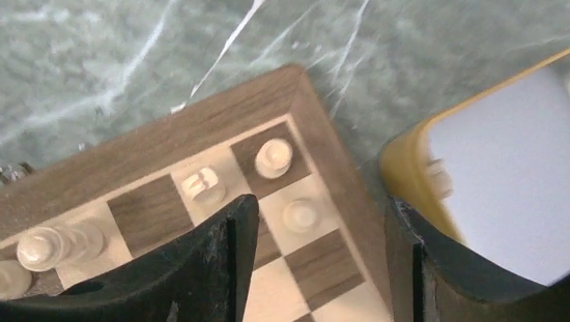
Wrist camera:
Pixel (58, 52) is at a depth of 9.8 inches.
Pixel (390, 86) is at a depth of 10.3 inches.
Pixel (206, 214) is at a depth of 8.7 inches.
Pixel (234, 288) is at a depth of 4.7 inches.
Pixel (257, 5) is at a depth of 10.3 inches.
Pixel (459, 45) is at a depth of 10.6 inches.
